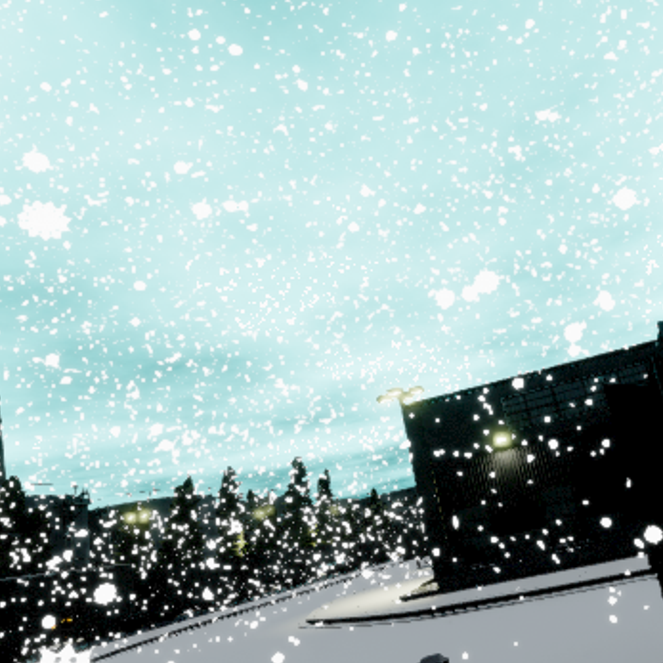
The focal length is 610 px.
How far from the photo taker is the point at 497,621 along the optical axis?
15.5m

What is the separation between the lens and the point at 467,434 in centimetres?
2493

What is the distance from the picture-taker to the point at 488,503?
78.3 feet

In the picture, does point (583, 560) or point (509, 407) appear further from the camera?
point (509, 407)

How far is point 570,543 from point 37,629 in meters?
32.4

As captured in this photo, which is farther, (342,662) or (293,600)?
(293,600)

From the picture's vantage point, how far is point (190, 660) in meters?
23.8

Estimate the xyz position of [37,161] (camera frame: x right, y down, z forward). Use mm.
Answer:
(-2032, -1188, 4943)

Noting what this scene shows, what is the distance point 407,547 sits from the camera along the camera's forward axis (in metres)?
47.4

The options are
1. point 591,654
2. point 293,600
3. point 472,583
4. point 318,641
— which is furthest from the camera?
point 293,600

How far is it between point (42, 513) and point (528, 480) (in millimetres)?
47992

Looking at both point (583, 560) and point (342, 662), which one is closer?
point (342, 662)

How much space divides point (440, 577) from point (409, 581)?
11607 mm

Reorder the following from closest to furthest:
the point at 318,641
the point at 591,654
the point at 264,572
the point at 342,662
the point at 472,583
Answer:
the point at 591,654, the point at 342,662, the point at 318,641, the point at 472,583, the point at 264,572

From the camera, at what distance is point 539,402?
24157mm

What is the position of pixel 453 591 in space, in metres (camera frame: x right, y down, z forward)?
(4.96, 10.44, 23.30)

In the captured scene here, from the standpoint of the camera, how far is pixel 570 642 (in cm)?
1106

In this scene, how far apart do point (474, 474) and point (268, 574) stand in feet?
142

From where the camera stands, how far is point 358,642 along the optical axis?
58.4 feet

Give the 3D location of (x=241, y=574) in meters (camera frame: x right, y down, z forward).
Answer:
(-8.28, 24.11, 61.27)

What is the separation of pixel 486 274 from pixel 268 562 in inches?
2558

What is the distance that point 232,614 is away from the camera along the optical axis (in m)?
44.2

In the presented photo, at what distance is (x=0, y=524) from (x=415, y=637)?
49451mm
